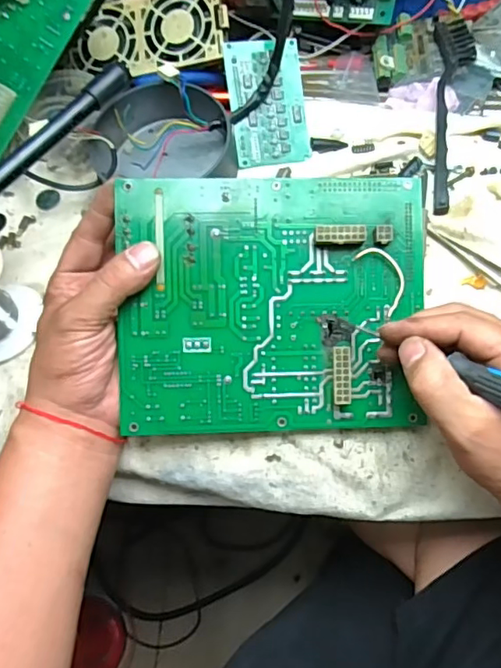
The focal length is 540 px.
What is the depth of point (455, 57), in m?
0.424
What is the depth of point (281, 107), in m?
0.429
